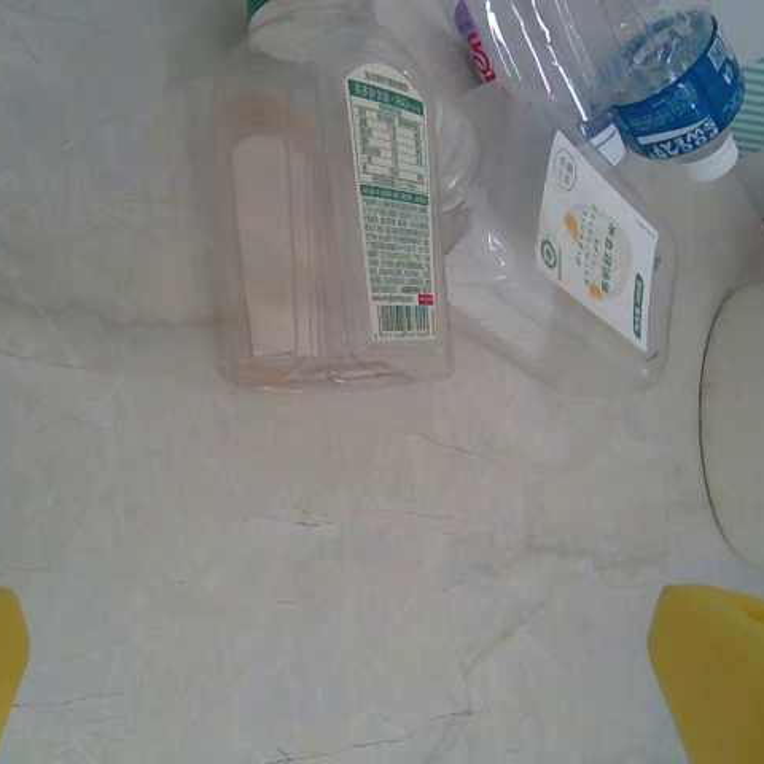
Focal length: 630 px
> If the arm is centered on the white label seen at column 580, row 263 and needs to be centered on the green-printed label seen at column 397, row 215, does it move right or left in the camera view?
Left
> From the camera's view, to sweep the white label seen at column 580, row 263 away from the gripper, do you sweep to the left?
No
> Suppose a person claims the blue label seen at column 688, row 109 is farther from the lens than the green-printed label seen at column 397, row 215. Is that person wrong or right?
Right
> If you stood in front of the camera, facing it, which way, right or left, would you turn your head to look straight at the blue label seen at column 688, row 109?
Left
> If the blue label seen at column 688, row 109 slid steadily rightward across the picture while the green-printed label seen at column 397, row 215 stayed put, would their side-to-side gap shrink at first?
No
